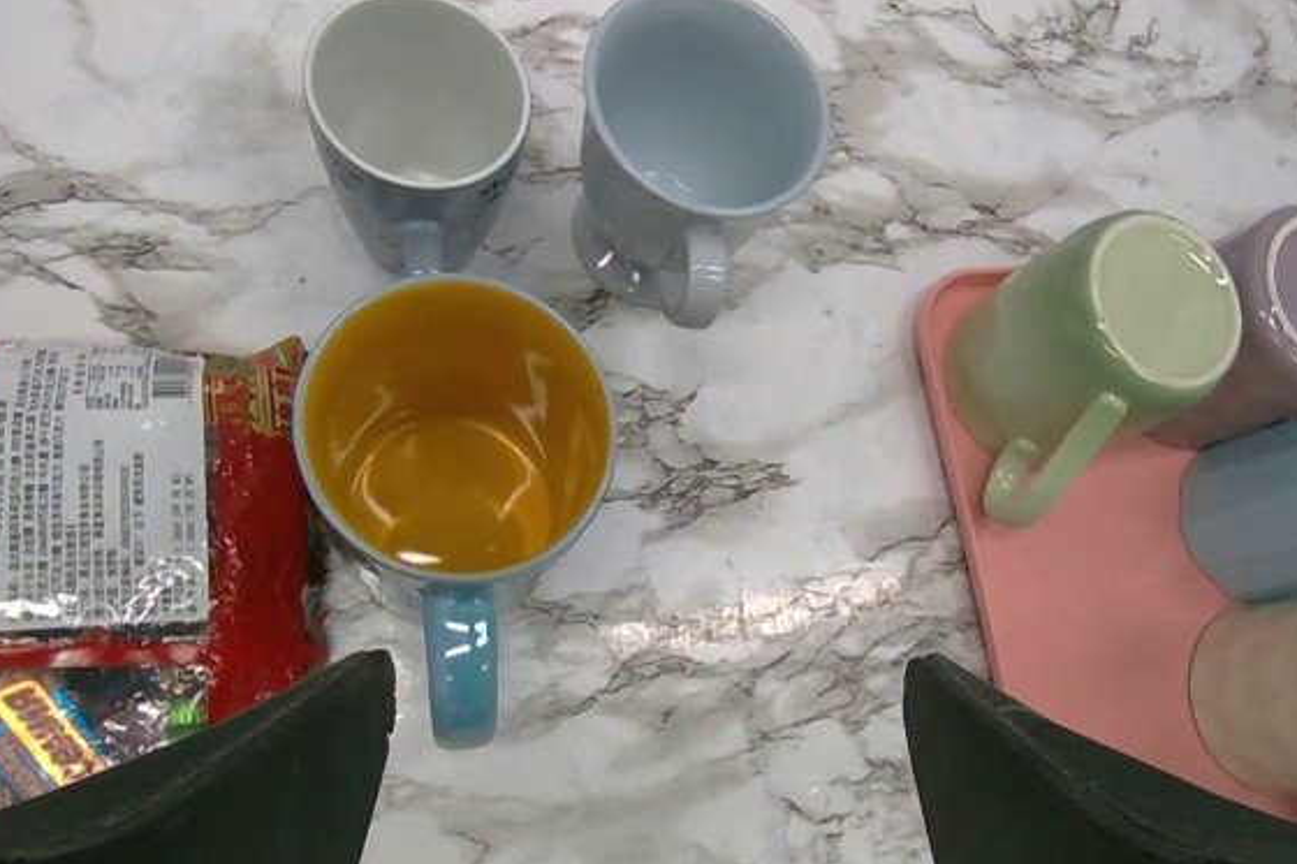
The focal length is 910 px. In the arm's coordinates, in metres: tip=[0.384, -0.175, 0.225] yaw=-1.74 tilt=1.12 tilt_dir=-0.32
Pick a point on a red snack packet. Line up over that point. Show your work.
Red snack packet: at (100, 529)
Where the gripper would land: (511, 728)
Gap right in the image ~ -0.131 m
Gap up in the image ~ 0.057 m
Image right, in the arm's axes = (cos(yaw), sin(yaw)) = (cos(-1.74), sin(-1.74)) = (-0.168, -0.986)
Image up, in the arm's axes = (-sin(yaw), cos(yaw)) = (0.986, -0.168)
Move = gap right * image right + gap up * image up = -0.131 * (-0.168, -0.986) + 0.057 * (0.986, -0.168) = (0.078, 0.120) m
New position = tip + move = (0.384, -0.175) + (0.078, 0.120) = (0.462, -0.055) m
Length of the move = sqrt(0.078**2 + 0.120**2) = 0.143 m
Lined up to begin with (within 0.02 m)? 0.143 >= 0.02, so no
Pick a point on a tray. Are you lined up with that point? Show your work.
Tray: at (1050, 587)
Where the gripper would land: (511, 728)
Gap right in the image ~ 0.240 m
Gap up in the image ~ 0.066 m
Image right, in the arm's axes = (cos(yaw), sin(yaw)) = (cos(-1.74), sin(-1.74)) = (-0.168, -0.986)
Image up, in the arm's axes = (-sin(yaw), cos(yaw)) = (0.986, -0.168)
Move = gap right * image right + gap up * image up = 0.240 * (-0.168, -0.986) + 0.066 * (0.986, -0.168) = (0.025, -0.248) m
New position = tip + move = (0.384, -0.175) + (0.025, -0.248) = (0.409, -0.423) m
Length of the move = sqrt(0.025**2 + (-0.248)**2) = 0.249 m
Lined up (within 0.02 m)? 0.249 >= 0.02, so no
